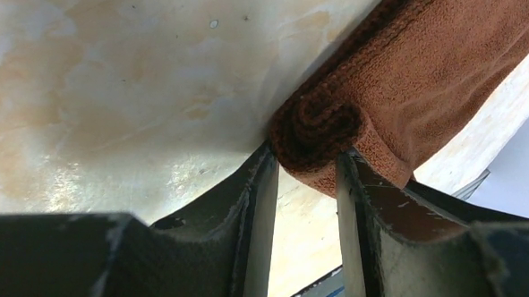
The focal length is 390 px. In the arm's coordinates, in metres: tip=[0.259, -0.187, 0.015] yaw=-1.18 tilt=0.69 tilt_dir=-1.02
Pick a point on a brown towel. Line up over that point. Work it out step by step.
Brown towel: at (399, 89)
Where the gripper would land: (304, 148)
Gap right in the image ≈ 0.051 m
Gap up in the image ≈ 0.005 m
Image right, in the arm's axes = (cos(yaw), sin(yaw)) = (cos(-1.18), sin(-1.18)) = (0.381, -0.925)
Image up, in the arm's axes = (-sin(yaw), cos(yaw)) = (0.925, 0.381)
Move = gap right × image right + gap up × image up = 0.051 × (0.381, -0.925) + 0.005 × (0.925, 0.381) = (0.024, -0.045) m
New position = tip + move = (0.259, -0.187) + (0.024, -0.045) = (0.283, -0.232) m
Distance to move = √(0.024² + (-0.045)²) = 0.051 m
Lined up to begin with (within 0.02 m)? 0.051 ≥ 0.02, so no
